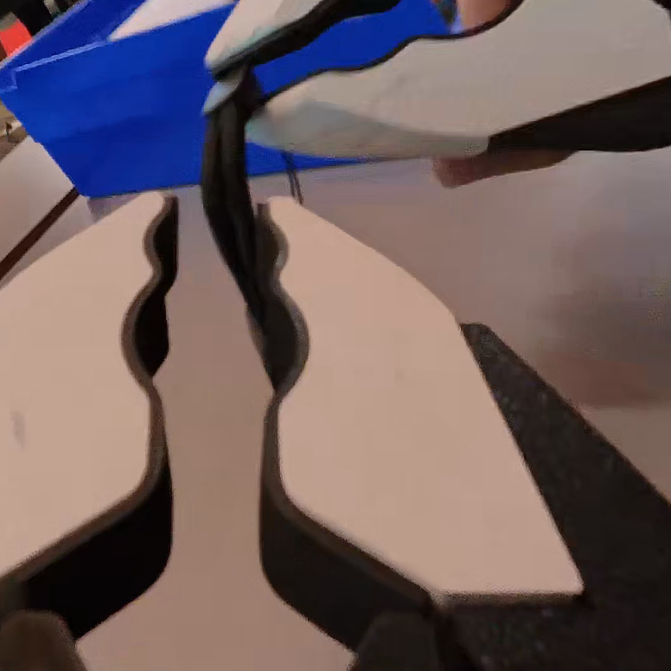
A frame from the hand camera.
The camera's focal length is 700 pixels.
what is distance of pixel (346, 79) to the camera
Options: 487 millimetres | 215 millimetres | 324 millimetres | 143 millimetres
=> 143 millimetres
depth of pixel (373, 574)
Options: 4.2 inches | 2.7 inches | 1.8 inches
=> 2.7 inches
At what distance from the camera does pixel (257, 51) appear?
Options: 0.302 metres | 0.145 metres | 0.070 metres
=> 0.145 metres
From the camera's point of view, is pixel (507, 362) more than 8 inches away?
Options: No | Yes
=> No
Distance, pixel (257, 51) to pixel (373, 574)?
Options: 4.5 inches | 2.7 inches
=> 4.5 inches
